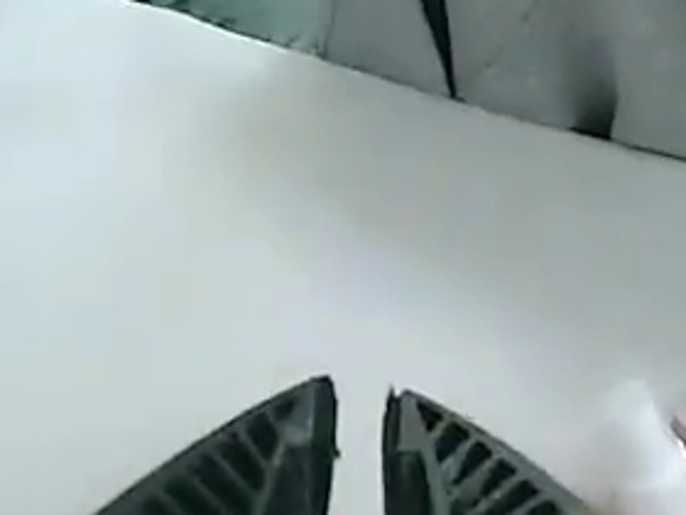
Q: Please give distance of the surface at <481, 126> from the surface at <621, 241>. I need it in centimetres.
A: About 11.3 centimetres, straight-line.
Q: Please identify which of the surface at <481, 126> and the surface at <591, 15> is nearest the camera.
A: The surface at <591, 15>, by the look of it.
Q: Is the camera closer to the surface at <131, 212> than to the surface at <581, 383>? Answer yes or no.
A: No
Q: For this image, determine the depth of the surface at <596, 386>. I need it in centimetres.
A: 45.6 centimetres, roughly.
Q: distance from camera to the surface at <621, 241>? I need it in centimetres.
A: It's 51.2 centimetres away.
Q: How far is the surface at <28, 484> from me, looking through this camera? I need it in centimetres.
A: Its depth is about 46.5 centimetres.
